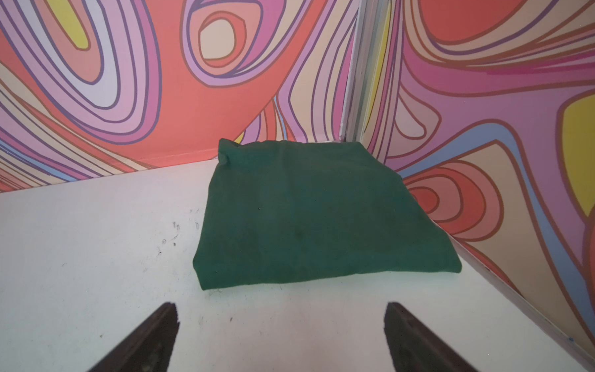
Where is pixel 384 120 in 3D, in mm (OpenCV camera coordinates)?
(160, -116, 436)

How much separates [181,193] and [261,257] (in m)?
0.191

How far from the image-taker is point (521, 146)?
0.830 ft

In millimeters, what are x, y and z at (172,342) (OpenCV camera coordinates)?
(-51, 60, 86)

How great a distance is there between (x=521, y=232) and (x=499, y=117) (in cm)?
12.0

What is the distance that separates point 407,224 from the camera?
0.252 metres

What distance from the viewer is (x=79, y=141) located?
34.7 cm

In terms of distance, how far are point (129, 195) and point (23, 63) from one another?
22.3 cm

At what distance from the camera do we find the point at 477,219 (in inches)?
12.16

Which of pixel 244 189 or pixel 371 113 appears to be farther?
pixel 371 113

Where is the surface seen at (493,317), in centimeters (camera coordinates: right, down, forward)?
(16.8, 10.6, 20.8)

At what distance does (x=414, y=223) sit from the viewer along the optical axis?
0.831ft

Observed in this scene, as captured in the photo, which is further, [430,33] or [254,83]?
[254,83]

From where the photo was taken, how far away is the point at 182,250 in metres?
0.244

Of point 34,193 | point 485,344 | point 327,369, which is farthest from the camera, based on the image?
point 34,193

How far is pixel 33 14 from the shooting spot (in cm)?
26.4

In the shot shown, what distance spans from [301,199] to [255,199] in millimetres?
54

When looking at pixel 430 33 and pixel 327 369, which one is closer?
pixel 327 369

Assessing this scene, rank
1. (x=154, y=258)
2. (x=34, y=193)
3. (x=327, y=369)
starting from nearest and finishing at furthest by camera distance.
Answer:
(x=327, y=369), (x=154, y=258), (x=34, y=193)

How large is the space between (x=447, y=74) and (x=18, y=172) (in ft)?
2.212

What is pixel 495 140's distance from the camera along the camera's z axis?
273 mm

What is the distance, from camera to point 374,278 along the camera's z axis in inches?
9.11

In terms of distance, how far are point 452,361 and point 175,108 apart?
0.441 meters
